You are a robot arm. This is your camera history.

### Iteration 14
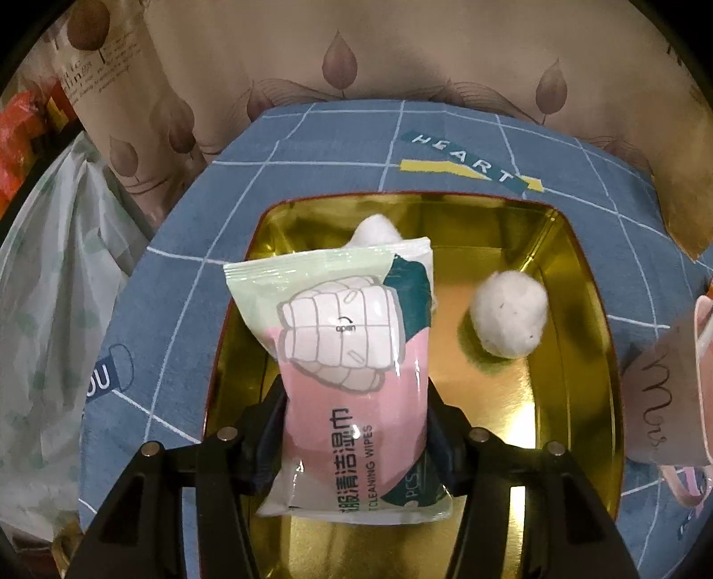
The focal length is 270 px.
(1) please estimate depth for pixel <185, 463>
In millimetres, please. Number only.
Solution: 64
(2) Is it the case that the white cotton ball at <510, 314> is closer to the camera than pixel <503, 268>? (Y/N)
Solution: Y.
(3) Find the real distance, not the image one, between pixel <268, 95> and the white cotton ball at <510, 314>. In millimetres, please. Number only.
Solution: 432
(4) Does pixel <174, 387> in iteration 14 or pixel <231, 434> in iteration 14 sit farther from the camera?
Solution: pixel <174, 387> in iteration 14
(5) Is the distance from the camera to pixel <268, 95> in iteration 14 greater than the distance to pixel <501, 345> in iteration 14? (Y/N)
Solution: Y.

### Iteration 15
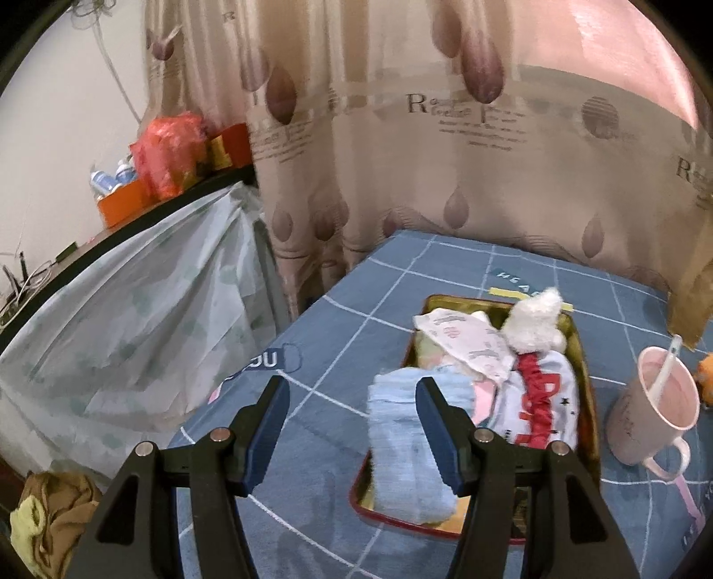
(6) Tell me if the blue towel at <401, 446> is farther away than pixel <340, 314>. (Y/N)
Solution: N.
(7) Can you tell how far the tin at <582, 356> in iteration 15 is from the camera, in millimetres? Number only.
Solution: 188

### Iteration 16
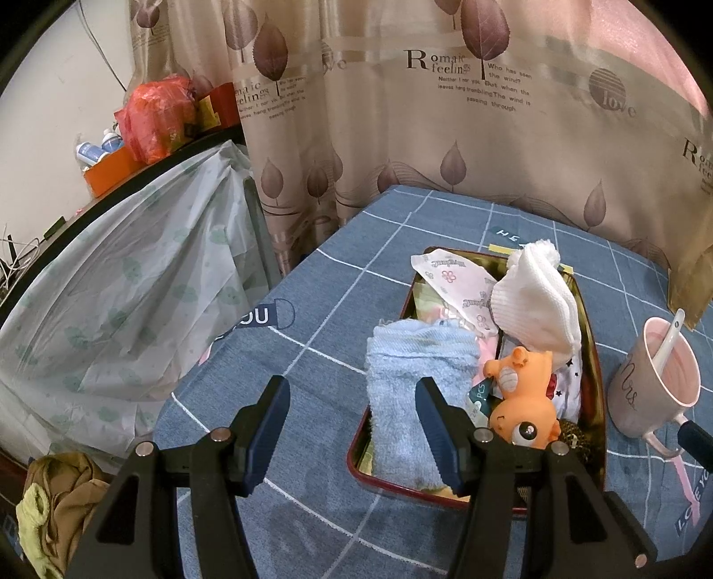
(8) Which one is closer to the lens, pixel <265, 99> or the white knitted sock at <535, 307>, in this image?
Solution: white knitted sock at <535, 307>
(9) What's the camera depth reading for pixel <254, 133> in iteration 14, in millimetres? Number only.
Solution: 280
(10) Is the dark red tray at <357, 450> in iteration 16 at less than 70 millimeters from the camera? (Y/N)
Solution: N.
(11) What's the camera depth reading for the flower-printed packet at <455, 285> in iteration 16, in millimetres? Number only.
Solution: 227
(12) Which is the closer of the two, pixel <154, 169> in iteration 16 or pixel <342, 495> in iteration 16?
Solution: pixel <342, 495> in iteration 16
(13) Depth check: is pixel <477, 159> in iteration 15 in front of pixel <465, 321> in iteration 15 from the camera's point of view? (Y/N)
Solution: N.
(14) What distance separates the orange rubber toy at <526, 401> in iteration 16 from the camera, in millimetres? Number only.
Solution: 142
